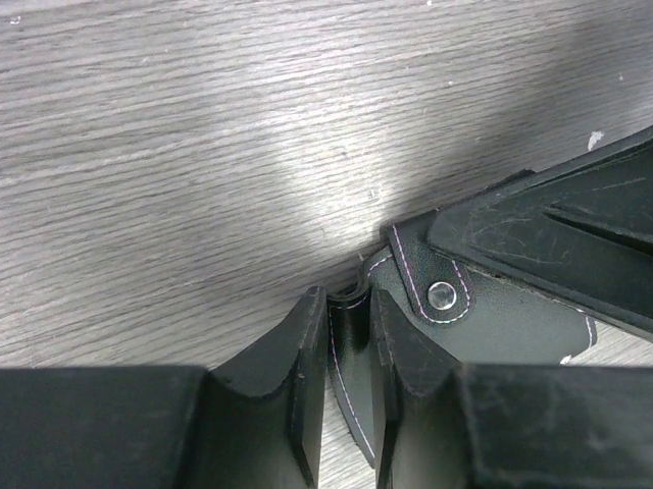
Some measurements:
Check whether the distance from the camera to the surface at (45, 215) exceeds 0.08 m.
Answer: Yes
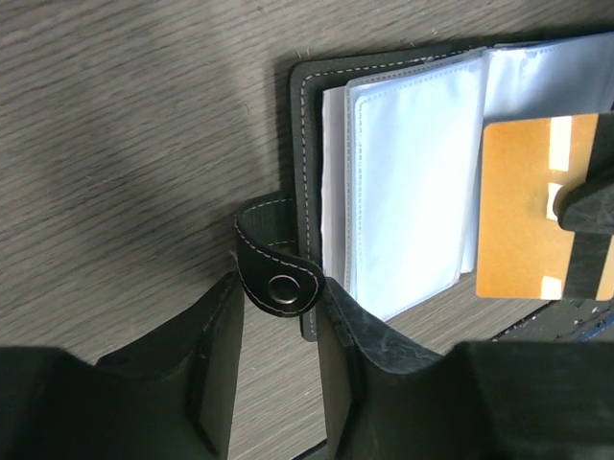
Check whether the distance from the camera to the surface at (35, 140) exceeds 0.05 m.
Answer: Yes
